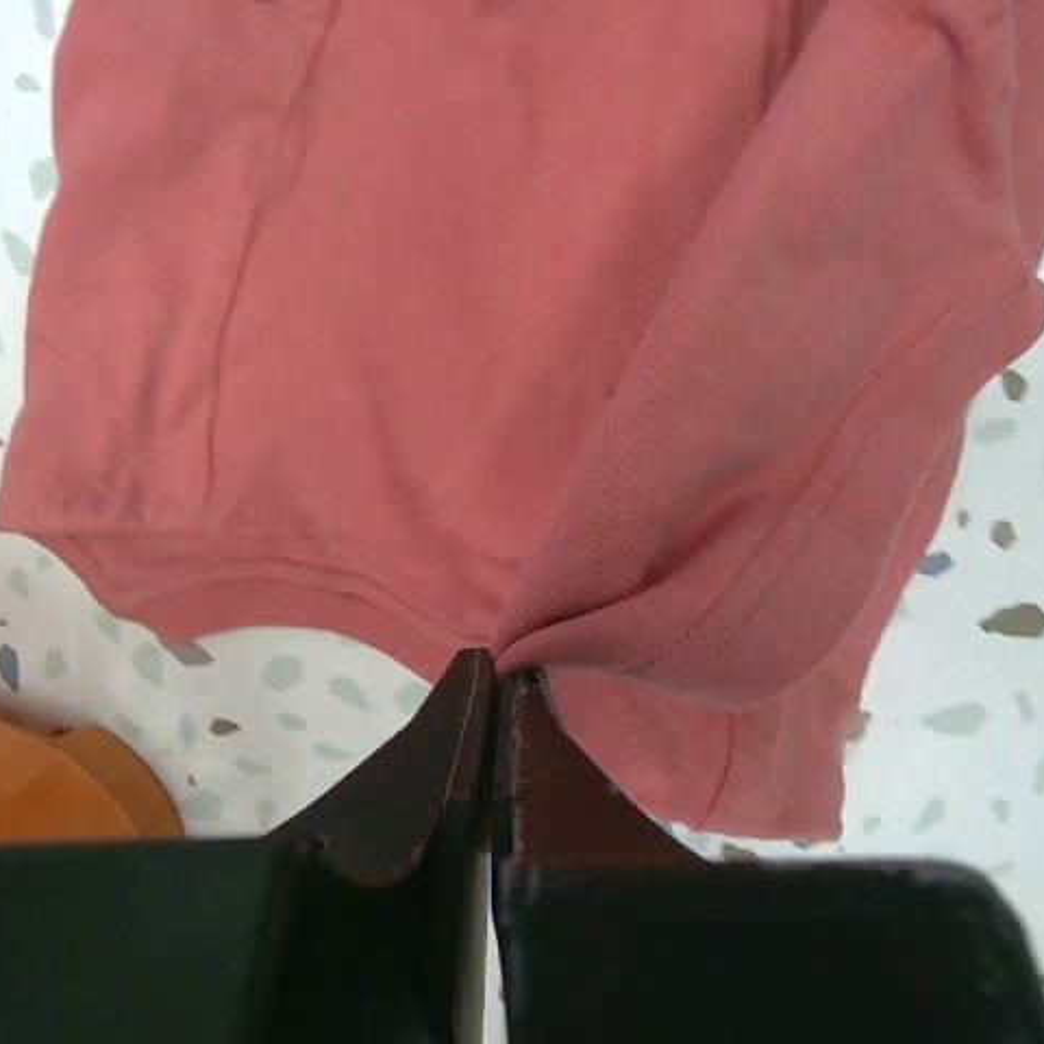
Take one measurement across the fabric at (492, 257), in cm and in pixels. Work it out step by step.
True size ≈ 26.9 cm
Endpoints: (56, 100), (958, 426)
Apparent size = √((958 - 56)² + (426 - 100)²) = 959 px
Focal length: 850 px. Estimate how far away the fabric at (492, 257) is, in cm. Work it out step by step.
Depth = focal length · true size / apparent size = 850 · 26.9 / 959 = 23.8 cm
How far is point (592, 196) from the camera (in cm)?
23.0
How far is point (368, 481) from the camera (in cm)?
26.0
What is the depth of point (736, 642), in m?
0.17
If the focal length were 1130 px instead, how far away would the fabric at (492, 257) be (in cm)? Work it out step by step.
Depth = focal length · true size / apparent size = 1130 · 26.9 / 959 = 31.7 cm
